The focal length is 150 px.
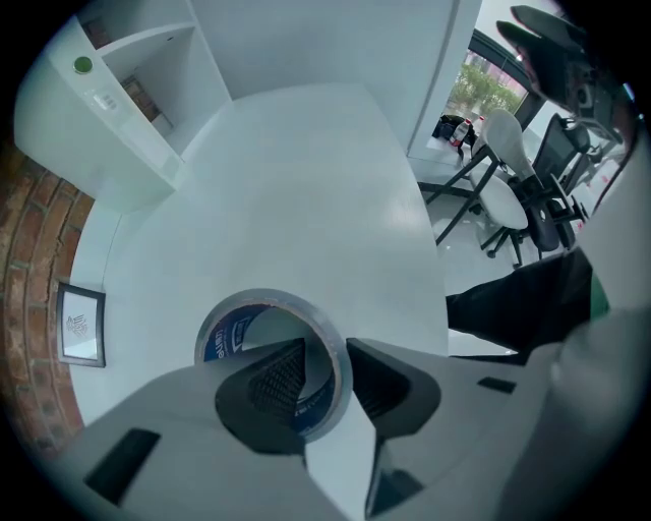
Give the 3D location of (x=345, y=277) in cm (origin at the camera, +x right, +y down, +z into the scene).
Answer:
(1.7, 1.4, 12.7)

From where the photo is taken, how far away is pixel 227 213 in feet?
0.523

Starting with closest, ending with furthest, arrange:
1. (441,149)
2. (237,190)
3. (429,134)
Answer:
(237,190) < (429,134) < (441,149)

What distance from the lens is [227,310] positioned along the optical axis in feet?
0.311

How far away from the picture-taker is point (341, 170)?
16.5 centimetres

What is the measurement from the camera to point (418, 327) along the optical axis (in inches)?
4.34

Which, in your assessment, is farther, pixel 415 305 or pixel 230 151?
pixel 230 151

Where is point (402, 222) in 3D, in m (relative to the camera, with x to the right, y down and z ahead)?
(0.076, -0.038, 0.140)

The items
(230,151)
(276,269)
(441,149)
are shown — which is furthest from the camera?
(441,149)

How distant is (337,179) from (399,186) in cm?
7.1

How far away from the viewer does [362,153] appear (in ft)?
0.569

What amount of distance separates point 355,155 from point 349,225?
108 mm

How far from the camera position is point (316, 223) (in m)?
0.146

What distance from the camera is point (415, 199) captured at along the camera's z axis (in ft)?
0.481

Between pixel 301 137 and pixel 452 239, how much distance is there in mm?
1102

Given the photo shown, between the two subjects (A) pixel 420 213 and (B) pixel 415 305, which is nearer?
(B) pixel 415 305

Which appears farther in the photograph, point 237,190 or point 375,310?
point 237,190

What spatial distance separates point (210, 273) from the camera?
13.4 cm

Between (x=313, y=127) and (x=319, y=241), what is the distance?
0.207 metres

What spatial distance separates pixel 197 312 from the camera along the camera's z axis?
120 millimetres

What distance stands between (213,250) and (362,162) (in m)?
0.201

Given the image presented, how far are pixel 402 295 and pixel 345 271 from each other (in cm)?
5.3

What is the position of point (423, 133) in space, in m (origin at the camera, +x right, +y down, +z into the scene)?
(0.523, -0.672, 0.590)
